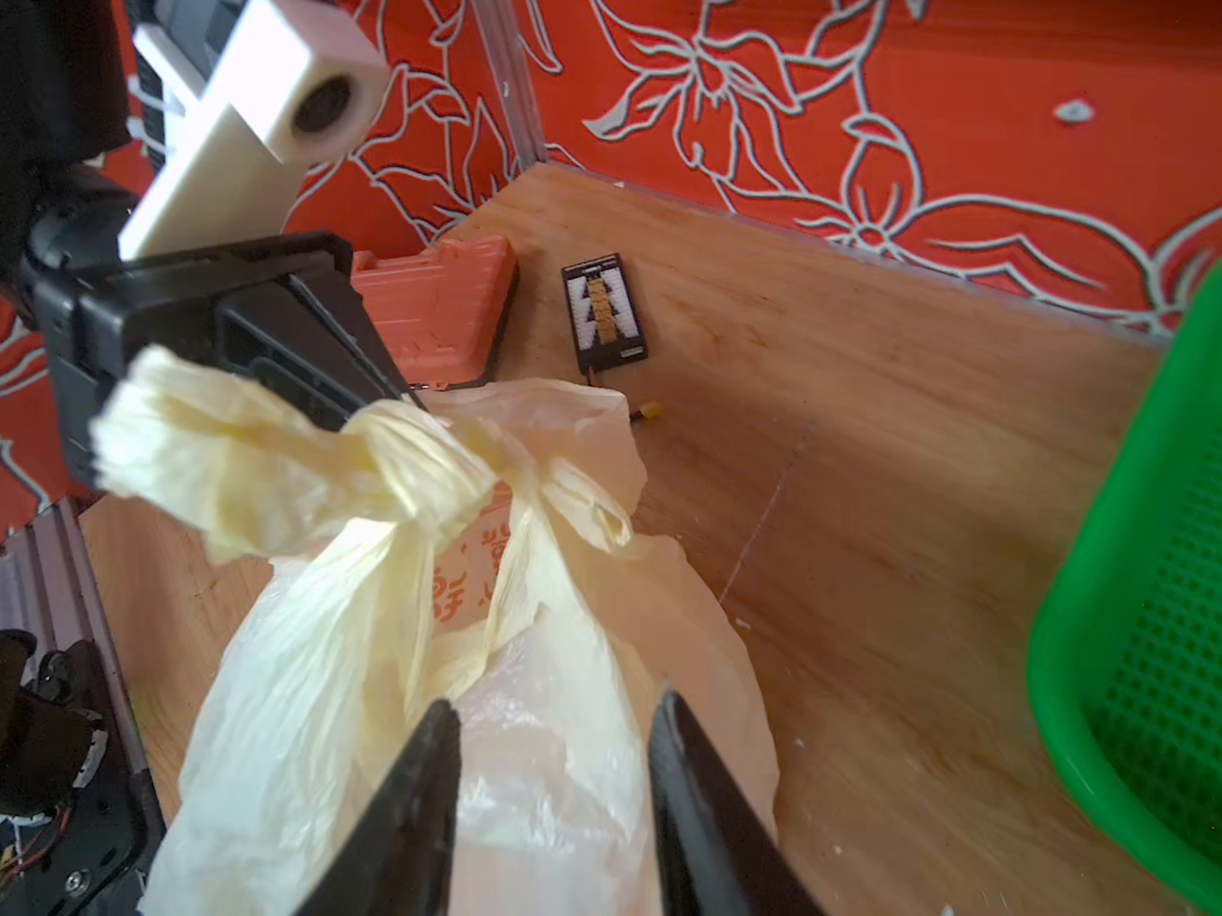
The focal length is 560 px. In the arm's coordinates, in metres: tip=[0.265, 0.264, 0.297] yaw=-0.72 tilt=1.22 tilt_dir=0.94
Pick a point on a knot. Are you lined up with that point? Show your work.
Knot: at (423, 458)
Where the gripper would land if it went straight down: (678, 891)
Gap right in the image ~ -0.032 m
Gap up in the image ~ 0.053 m
Image right, in the arm's axes = (cos(yaw), sin(yaw)) = (cos(-0.72), sin(-0.72)) = (0.752, -0.659)
Image up, in the arm's axes = (-sin(yaw), cos(yaw)) = (0.659, 0.752)
Move = gap right * image right + gap up * image up = -0.032 * (0.752, -0.659) + 0.053 * (0.659, 0.752) = (0.011, 0.061) m
New position = tip + move = (0.265, 0.264) + (0.011, 0.061) = (0.276, 0.325) m
Distance to move = sqrt(0.011**2 + 0.061**2) = 0.062 m
Lined up (within 0.02 m)? 0.062 >= 0.02, so no
